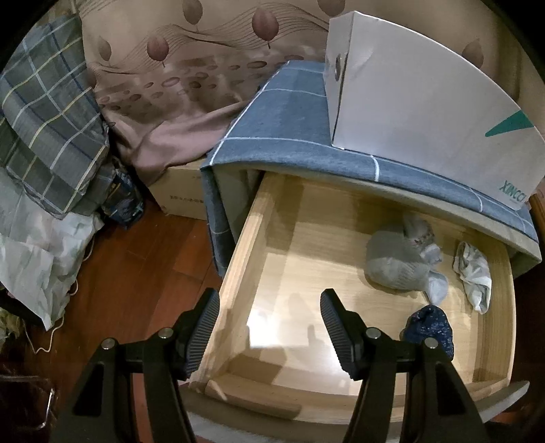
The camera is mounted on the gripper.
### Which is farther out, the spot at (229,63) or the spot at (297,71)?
The spot at (229,63)

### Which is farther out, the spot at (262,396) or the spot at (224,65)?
The spot at (224,65)

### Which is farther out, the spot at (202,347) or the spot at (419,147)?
The spot at (419,147)

